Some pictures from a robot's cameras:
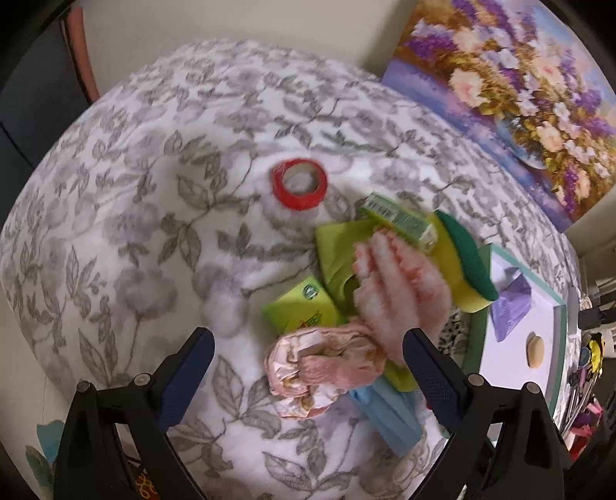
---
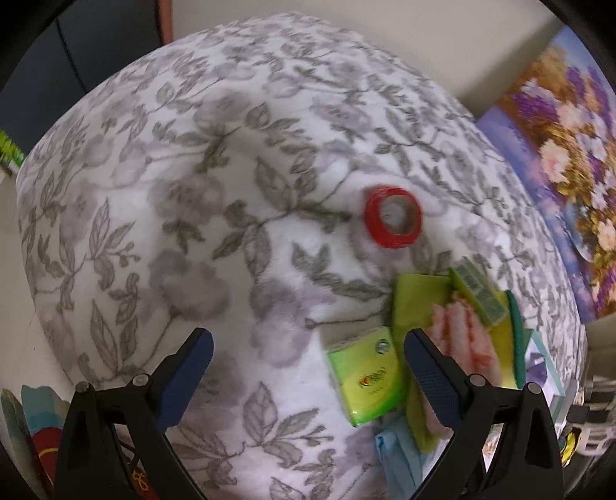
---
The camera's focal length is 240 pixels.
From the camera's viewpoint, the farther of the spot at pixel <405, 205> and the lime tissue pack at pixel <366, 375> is the spot at pixel <405, 205>.
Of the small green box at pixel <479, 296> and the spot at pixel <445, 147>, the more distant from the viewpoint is the spot at pixel <445, 147>.
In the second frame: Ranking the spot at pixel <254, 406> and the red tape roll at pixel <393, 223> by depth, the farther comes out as the red tape roll at pixel <393, 223>.
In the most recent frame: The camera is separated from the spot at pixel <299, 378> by 0.162 meters.
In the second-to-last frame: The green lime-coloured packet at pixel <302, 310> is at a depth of 0.171 meters.
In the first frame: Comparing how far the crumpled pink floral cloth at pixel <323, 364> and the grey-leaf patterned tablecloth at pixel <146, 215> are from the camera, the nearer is the crumpled pink floral cloth.
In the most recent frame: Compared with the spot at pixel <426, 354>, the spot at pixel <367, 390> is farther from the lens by 0.058 meters.
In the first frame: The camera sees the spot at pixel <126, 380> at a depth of 0.147 meters.
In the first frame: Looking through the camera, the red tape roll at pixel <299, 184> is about 0.234 meters away.
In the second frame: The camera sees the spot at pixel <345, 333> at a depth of 0.175 meters.
